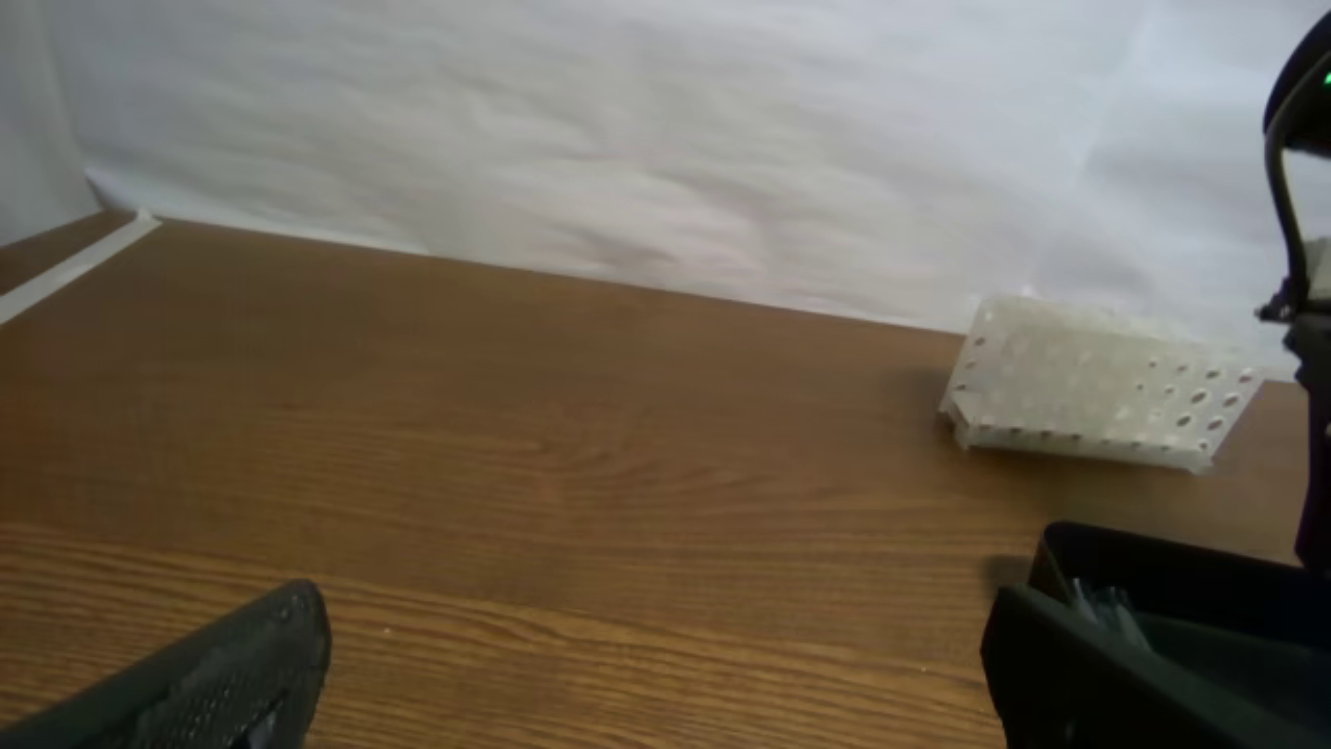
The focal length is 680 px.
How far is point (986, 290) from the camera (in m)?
0.603
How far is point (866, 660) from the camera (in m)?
0.301
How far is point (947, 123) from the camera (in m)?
0.536
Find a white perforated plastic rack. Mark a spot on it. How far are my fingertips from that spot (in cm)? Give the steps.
Where the fingertips would meet: at (654, 625), depth ≈ 9.7 cm
White perforated plastic rack: at (1078, 381), depth ≈ 43.8 cm
Forward = object depth - fingertip depth = 43.8 - 9.7 = 34.1 cm
Right of the fingertips ≈ 27.8 cm
Down from the fingertips ≈ -3.3 cm
Total distance = √(forward² + right² + down²) = √(34.1² + 27.8² + (-3.3)²) = 44.1 cm
